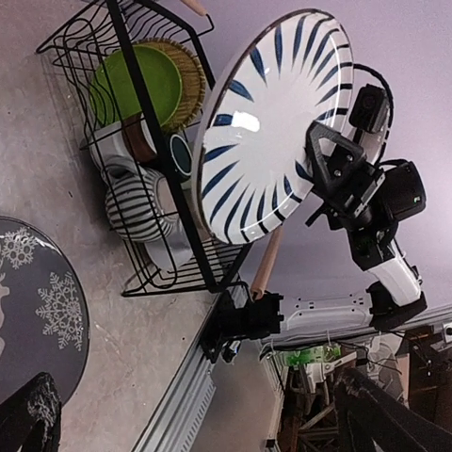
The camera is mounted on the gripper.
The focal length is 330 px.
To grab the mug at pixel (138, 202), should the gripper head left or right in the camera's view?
left
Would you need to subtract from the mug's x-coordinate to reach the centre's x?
no
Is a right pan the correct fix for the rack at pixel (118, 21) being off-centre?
no
